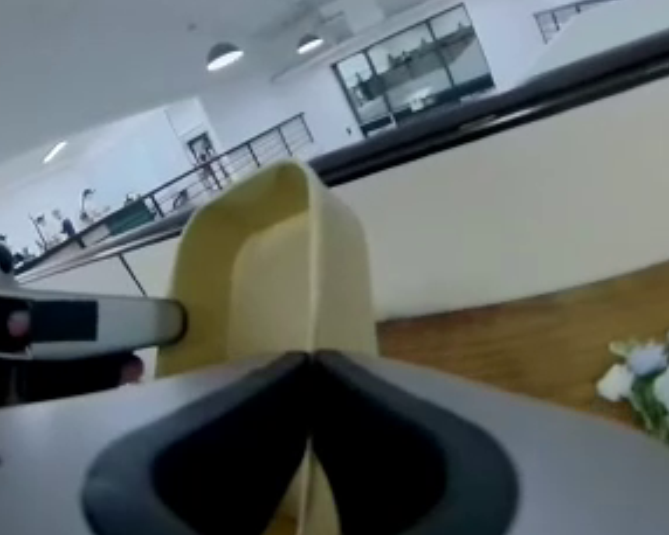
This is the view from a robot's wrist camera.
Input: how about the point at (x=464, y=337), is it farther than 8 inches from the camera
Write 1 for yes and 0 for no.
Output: 1
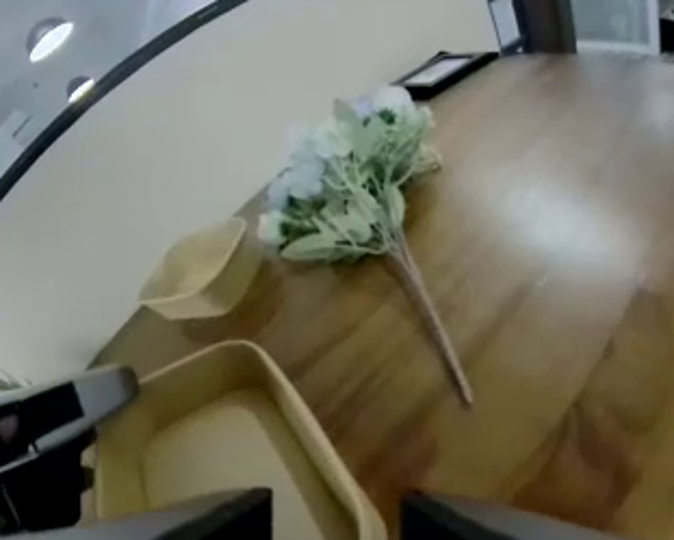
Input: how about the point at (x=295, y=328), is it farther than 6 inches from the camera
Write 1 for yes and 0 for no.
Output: 1
